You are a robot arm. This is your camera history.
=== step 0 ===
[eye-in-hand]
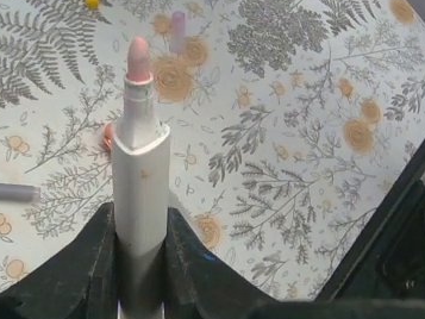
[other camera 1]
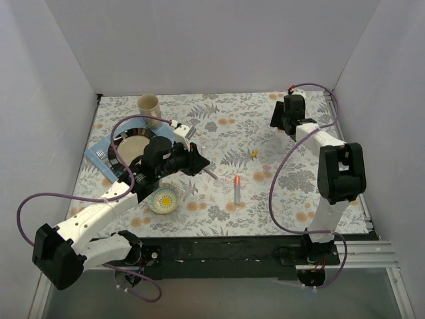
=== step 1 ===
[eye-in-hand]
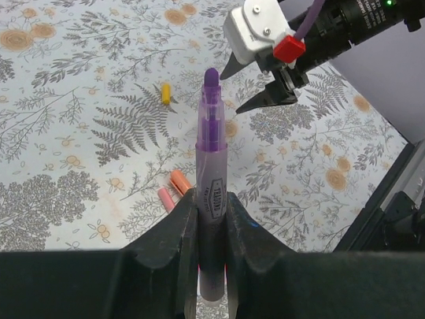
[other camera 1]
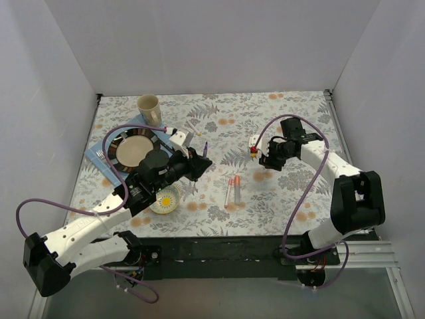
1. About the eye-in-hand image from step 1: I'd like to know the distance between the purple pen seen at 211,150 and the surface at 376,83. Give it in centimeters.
The vector from the purple pen seen at 211,150 to the surface at 376,83 has a length of 68.6 cm.
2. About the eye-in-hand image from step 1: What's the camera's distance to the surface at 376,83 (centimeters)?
The surface at 376,83 is at a depth of 66.4 cm.
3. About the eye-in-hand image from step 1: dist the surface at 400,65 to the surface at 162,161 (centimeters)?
As the crow flies, the surface at 400,65 to the surface at 162,161 is 52.4 cm.
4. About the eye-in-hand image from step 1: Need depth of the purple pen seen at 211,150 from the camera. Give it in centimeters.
Along the camera's viewing axis, the purple pen seen at 211,150 is 10.2 cm out.
